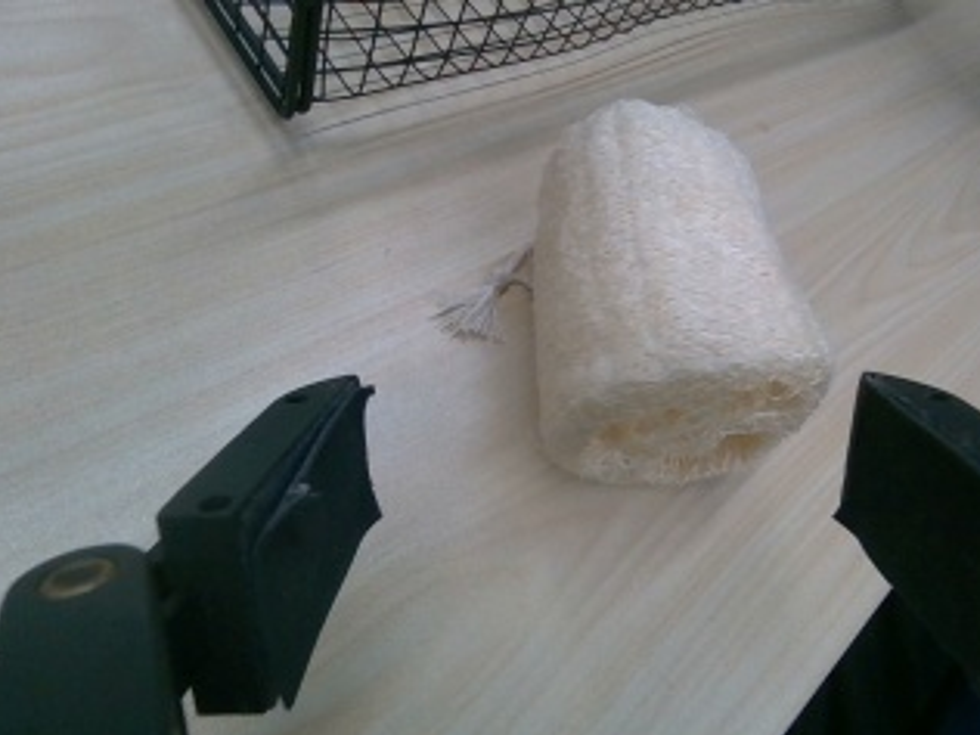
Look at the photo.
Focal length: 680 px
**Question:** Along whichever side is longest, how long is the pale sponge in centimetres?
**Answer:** 9.2 centimetres

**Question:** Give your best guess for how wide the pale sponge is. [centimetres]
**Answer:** 5.8 centimetres

